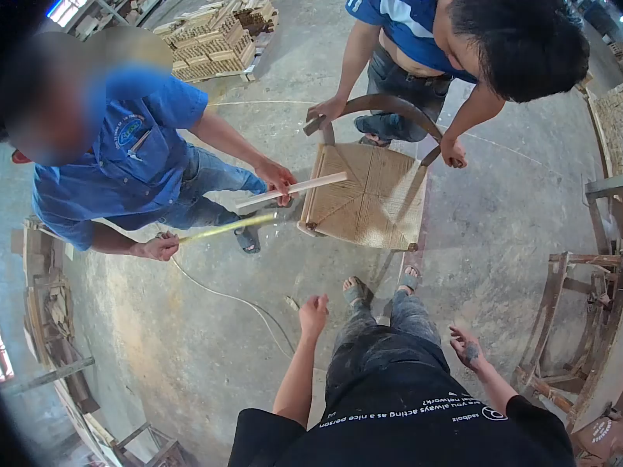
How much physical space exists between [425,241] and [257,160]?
114.8cm

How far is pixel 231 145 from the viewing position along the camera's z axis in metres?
0.62

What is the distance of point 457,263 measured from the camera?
1.32m

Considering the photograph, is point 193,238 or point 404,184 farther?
point 404,184

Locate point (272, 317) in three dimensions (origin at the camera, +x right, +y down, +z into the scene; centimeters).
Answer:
(-26.9, 55.0, 149.9)

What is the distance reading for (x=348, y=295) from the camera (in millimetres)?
1375

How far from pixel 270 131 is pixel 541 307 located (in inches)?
99.20

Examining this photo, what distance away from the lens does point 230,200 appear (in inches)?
62.58

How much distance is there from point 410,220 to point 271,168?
602mm

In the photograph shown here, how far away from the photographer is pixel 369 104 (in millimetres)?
706

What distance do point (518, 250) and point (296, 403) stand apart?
1.77m

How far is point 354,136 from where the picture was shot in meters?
1.42

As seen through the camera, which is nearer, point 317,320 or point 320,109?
point 317,320

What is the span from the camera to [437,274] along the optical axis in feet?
4.44

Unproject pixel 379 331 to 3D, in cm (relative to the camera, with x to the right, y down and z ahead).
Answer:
(17.3, 25.4, 56.0)

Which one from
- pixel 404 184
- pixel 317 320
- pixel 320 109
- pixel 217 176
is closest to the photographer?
pixel 317 320

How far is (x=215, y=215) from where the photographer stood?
106.1cm

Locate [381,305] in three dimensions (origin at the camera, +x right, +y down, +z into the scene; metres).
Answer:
(0.427, 0.445, 1.384)

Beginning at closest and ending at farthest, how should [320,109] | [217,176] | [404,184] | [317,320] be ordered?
[317,320] < [320,109] < [217,176] < [404,184]

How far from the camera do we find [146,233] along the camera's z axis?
1779 mm

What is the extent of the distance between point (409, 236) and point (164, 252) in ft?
2.92

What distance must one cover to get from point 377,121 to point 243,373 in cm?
193.0

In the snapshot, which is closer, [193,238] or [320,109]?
[193,238]
